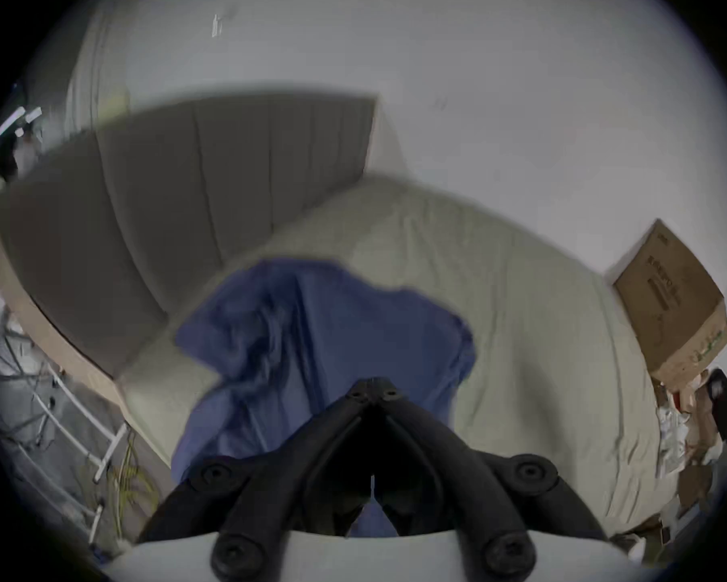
(1) Depth to the spot at pixel column 325, row 128, please. (Unit: cm)
Solution: 51.3 centimeters
(2) Depth to the spot at pixel column 208, row 117, please. (Unit: cm)
Solution: 21.5 centimeters
(3) Depth to the spot at pixel column 441, row 199, please. (Unit: cm)
Solution: 77.7 centimeters
(4) Depth to the spot at pixel column 436, row 245, please. (Unit: cm)
Solution: 54.7 centimeters
(5) Depth to the spot at pixel column 454, row 207, please. (Unit: cm)
Solution: 74.8 centimeters
